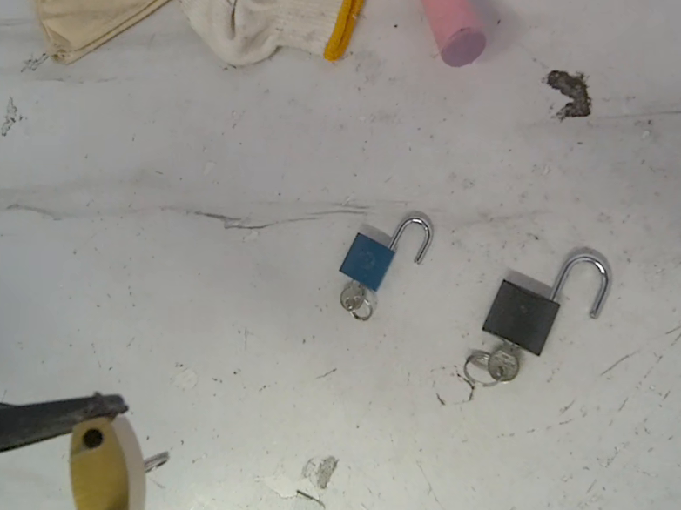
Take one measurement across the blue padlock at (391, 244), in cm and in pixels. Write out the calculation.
Physical span ≈ 6.6 cm
Endpoints: (340, 299), (421, 214)
Span in the image = √((421 - 340)² + (299 - 214)²) = 117 px
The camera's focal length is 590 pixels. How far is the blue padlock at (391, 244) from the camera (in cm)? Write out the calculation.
Depth = focal length × physical span / span in the image = 590 × 6.6 / 117 = 33.3 cm
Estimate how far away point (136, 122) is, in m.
0.41
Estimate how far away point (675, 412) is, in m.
0.29
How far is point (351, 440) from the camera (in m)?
0.33
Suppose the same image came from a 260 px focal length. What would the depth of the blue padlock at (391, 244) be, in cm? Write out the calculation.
Depth = focal length × physical span / span in the image = 260 × 6.6 / 117 = 14.7 cm
